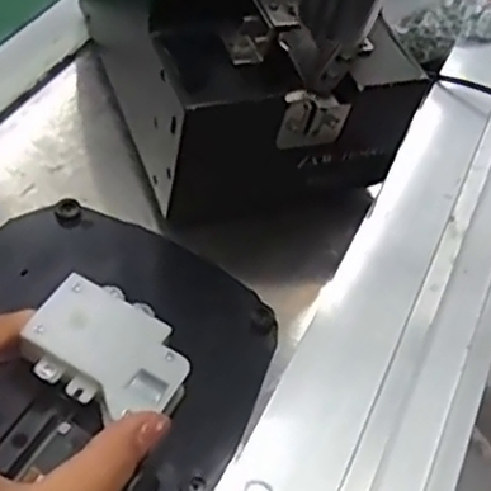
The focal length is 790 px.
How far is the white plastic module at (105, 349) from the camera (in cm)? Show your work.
Edges: (41, 305), (178, 401)
Physical span ≈ 6.5 cm
Span in pixels = √((178 − 41)² + (401 − 305)²) = 167 px
Distance from the camera = focal length × physical span ÷ span in pixels = 790 × 6.5 ÷ 167 = 30.7 cm
